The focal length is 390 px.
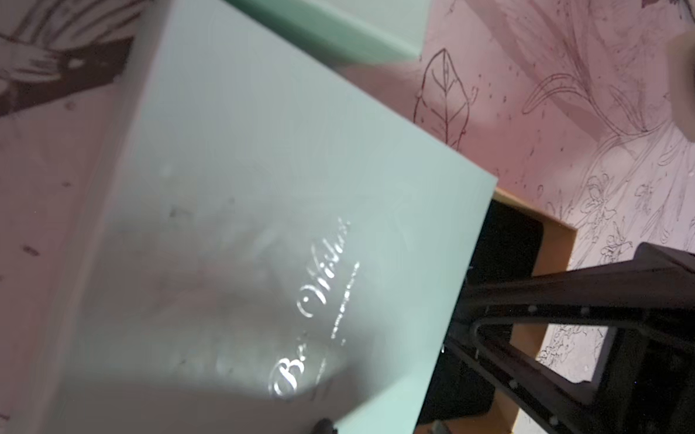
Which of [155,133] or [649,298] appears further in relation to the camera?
[649,298]

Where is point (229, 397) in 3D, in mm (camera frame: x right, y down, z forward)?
(-23, 33, 80)

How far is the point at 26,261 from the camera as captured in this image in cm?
8.9

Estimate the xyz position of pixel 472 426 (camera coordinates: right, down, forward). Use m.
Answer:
(0.052, 0.081, 0.158)

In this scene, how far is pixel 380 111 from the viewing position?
3.35 inches

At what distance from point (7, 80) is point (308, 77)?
0.06m

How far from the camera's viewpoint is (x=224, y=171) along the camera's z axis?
7.1cm

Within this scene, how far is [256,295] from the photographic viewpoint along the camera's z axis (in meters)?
0.08

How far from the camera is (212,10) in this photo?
6.6 centimetres

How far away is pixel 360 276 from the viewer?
0.304 ft

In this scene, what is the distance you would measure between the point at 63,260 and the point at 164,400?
0.136ft

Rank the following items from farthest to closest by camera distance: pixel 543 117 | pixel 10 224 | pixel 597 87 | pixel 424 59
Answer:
1. pixel 597 87
2. pixel 543 117
3. pixel 424 59
4. pixel 10 224

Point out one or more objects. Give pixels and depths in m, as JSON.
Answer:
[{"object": "mint-green sleeve", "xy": [231, 217], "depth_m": 0.073}]

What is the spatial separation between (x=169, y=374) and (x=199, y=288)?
1.5cm

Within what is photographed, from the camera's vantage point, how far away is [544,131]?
7.25 inches

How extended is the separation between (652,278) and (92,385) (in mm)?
146

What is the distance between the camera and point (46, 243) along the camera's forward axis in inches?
3.57

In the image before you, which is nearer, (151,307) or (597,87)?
(151,307)
